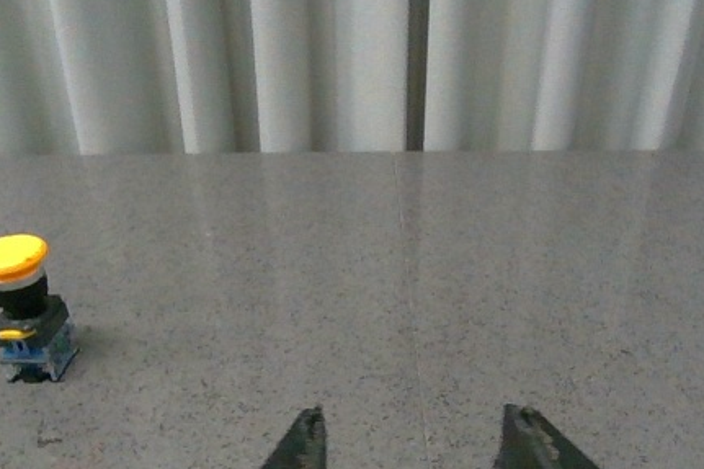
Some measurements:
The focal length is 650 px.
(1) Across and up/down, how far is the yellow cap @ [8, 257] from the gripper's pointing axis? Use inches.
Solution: 7.1 in left, 3.4 in down
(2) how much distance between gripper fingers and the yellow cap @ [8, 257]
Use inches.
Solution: 11.7 in
